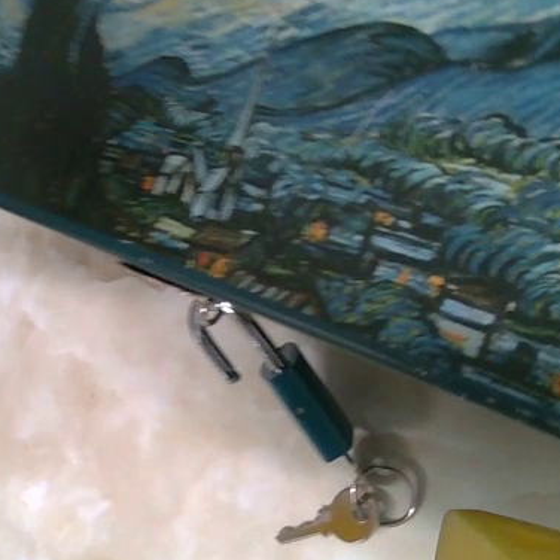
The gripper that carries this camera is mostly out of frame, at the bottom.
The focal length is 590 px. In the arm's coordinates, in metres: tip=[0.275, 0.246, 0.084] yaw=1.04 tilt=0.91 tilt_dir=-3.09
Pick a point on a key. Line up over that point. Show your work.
Key: at (352, 517)
Spot straight below the gripper: (358, 518)
Error right in the picture ≈ -0.002 m
Error up in the picture ≈ 0.000 m
Picture right, in the arm's axes = (cos(yaw), sin(yaw)) = (cos(1.04), sin(1.04)) = (0.506, 0.862)
Picture up, in the arm's axes = (-sin(yaw), cos(yaw)) = (-0.862, 0.506)
Move = error right × picture right + error up × picture up = -0.002 × (0.506, 0.862) + 0.000 × (-0.862, 0.506) = (-0.001, -0.002) m
Goal = tip + move = (0.275, 0.246) + (-0.001, -0.002) = (0.274, 0.244) m
Distance to move = √((-0.001)² + (-0.002)²) = 0.002 m
Already lined up (within 0.02 m)? 0.002 < 0.02, so yes
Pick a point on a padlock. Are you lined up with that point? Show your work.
Padlock: at (288, 373)
Spot straight below the gripper: (358, 518)
Error right in the picture ≈ -0.006 m
Error up in the picture ≈ 0.035 m
Picture right, in the arm's axes = (cos(yaw), sin(yaw)) = (cos(1.04), sin(1.04)) = (0.506, 0.862)
Picture up, in the arm's axes = (-sin(yaw), cos(yaw)) = (-0.862, 0.506)
Move = error right × picture right + error up × picture up = -0.006 × (0.506, 0.862) + 0.035 × (-0.862, 0.506) = (-0.033, 0.013) m
Goal = tip + move = (0.275, 0.246) + (-0.033, 0.013) = (0.242, 0.259) m
Distance to move = √((-0.033)² + 0.013²) = 0.035 m
Lined up (within 0.02 m)? 0.035 ≥ 0.02, so no
